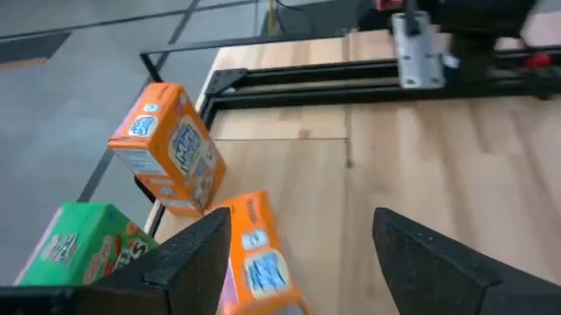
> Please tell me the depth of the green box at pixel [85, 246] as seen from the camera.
About 0.201 metres.
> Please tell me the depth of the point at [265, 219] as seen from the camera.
About 0.184 metres.
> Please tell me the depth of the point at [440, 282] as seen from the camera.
About 0.070 metres.
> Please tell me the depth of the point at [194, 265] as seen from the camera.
About 0.070 metres.
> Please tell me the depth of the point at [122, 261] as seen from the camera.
About 0.229 metres.
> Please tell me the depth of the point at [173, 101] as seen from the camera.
About 0.277 metres.
